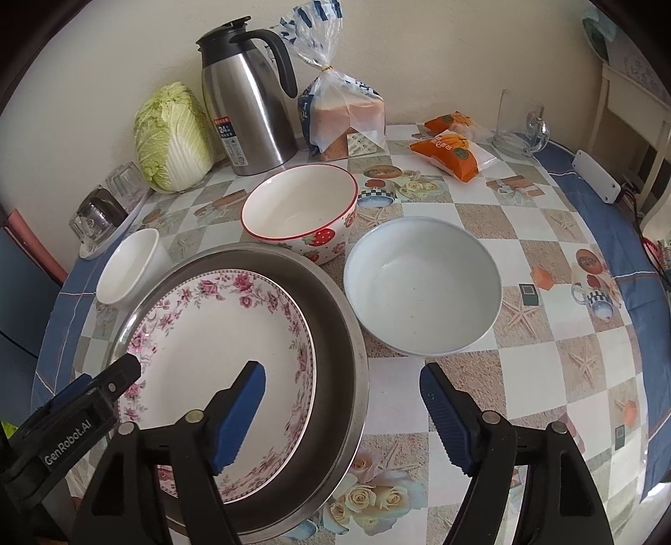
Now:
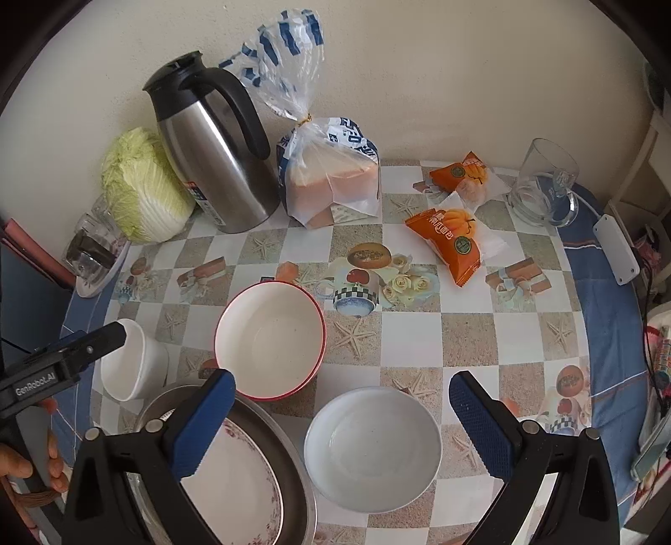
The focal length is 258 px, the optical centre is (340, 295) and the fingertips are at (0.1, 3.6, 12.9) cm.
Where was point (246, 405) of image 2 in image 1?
[273, 251]
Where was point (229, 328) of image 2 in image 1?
[259, 202]
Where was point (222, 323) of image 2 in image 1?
[251, 198]
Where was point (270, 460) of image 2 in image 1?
[300, 305]
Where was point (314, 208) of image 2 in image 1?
[333, 133]
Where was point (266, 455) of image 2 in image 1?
[295, 300]
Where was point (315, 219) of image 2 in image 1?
[333, 147]
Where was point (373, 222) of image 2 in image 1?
[382, 154]
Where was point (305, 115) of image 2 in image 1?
[328, 65]
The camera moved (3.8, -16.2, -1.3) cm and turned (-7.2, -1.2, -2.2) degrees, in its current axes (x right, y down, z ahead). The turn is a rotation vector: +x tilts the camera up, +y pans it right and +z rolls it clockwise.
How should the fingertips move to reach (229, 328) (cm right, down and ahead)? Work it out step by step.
In image 1: (259, 202)
Lens distortion: small
Corrected for the turn = (259, 202) rotated by (7.2, 1.2, 2.2) degrees = (265, 161)
Shift in y = 161 - 328 = -167 px
Pixels from centre = 161 - 295 = -134 px
Depth = (focal length * move down - pixels from centre * move ahead) / shift = (258 * (-16.2) - (-134) * (-1.3)) / (-167) = (-4179.6 - 174.2) / (-167) = -4353.8 / (-167) = 26.1 cm
Right of the camera: about -12.0 cm
Down from the camera: about 3.6 cm
Offset = (right, down, depth) - fingertips = (-12.0, 3.6, 26.1) - (0.1, 3.6, 12.9) = (-12.1, 0.0, 13.2) cm
Is that point where the fingertips would close? no
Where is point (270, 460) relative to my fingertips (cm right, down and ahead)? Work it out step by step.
In image 1: (300, 305)
Lens distortion: too large to triangulate
Estimated depth: about 18.9 cm
Right of the camera: about -6.2 cm
Down from the camera: about 14.6 cm
Offset = (right, down, depth) - fingertips = (-6.2, 14.6, 18.9) - (0.1, 3.6, 12.9) = (-6.3, 11.0, 6.0) cm
Is that point where the fingertips would close? no
